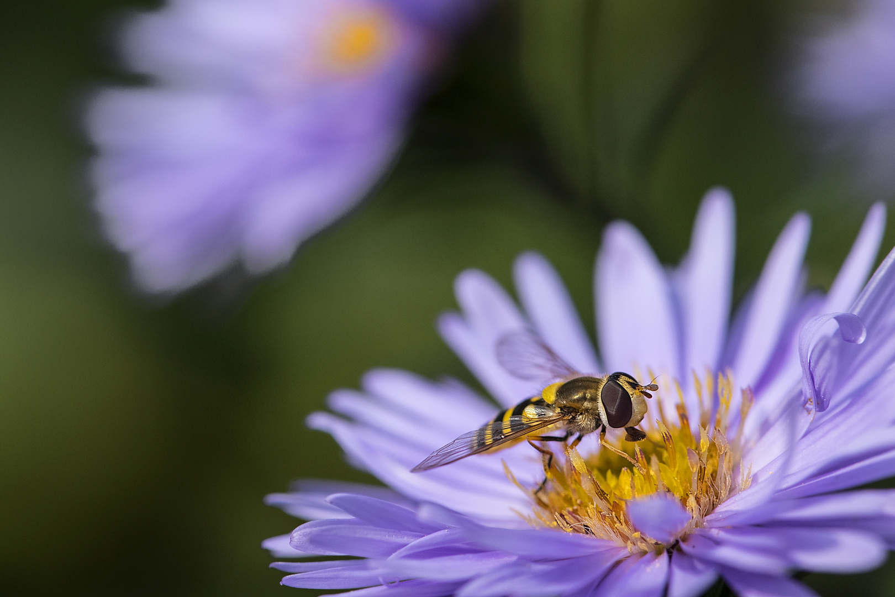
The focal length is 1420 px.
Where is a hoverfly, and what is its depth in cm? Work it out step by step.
Position in the image: (551, 404)
Endpoints: (411, 471), (656, 385)
Span in the image = sqrt((656 - 411)^2 + (471 - 385)^2) = 260 px
Physical span: about 1.1 cm
Depth = focal length * physical span / span in the image = 1420 * 1.1 / 260 = 6.0 cm
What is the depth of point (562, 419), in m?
0.057
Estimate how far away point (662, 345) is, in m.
0.063
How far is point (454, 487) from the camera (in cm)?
6.1
